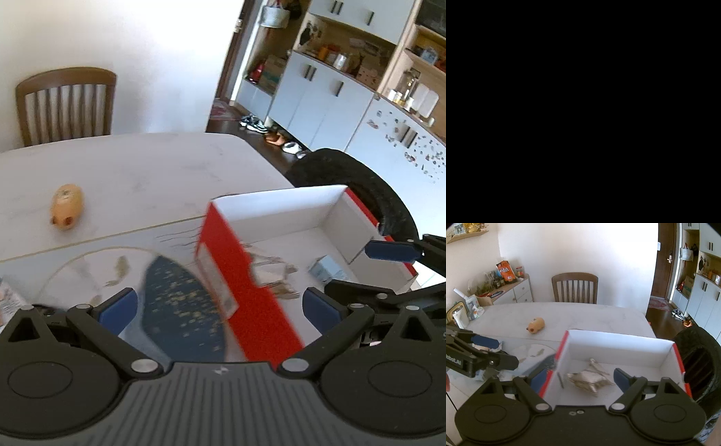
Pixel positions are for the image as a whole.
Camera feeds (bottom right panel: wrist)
deeper of the wooden chair at (575, 288) and the red-and-white cardboard box at (618, 346)	wooden chair
width across the orange hamster toy at (536, 325) (cm)	7.3
the crumpled silver foil wrapper at (592, 377) camera distance (cm)	27.5
